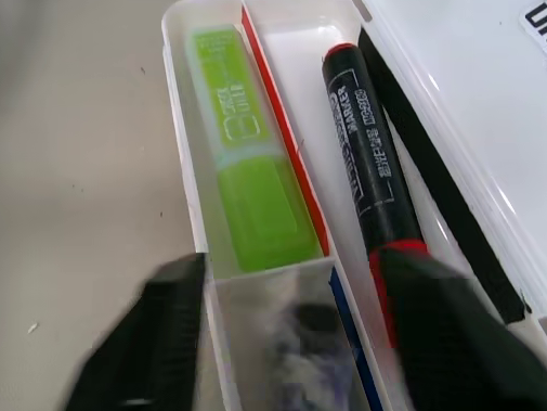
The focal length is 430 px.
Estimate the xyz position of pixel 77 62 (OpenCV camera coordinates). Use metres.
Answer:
(-0.090, -0.066, 0.195)

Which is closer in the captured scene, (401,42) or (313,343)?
(313,343)

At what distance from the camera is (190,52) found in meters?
0.18

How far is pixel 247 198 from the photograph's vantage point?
0.462ft

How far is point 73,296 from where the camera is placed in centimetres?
13.8

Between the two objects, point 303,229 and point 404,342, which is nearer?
point 404,342

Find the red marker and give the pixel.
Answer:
[372,161]

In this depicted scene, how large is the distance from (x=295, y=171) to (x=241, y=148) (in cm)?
2.1

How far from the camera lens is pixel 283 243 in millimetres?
132

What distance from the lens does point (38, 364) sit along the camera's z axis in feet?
0.41

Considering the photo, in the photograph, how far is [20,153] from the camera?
167 mm

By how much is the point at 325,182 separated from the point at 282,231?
3.6 centimetres

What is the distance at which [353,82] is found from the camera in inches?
6.42

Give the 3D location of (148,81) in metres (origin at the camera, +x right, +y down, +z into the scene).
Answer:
(-0.056, -0.055, 0.191)

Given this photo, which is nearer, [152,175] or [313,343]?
[313,343]

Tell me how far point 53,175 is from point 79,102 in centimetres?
3.8

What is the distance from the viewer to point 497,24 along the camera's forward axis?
0.15 metres

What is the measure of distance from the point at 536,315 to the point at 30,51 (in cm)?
22.8
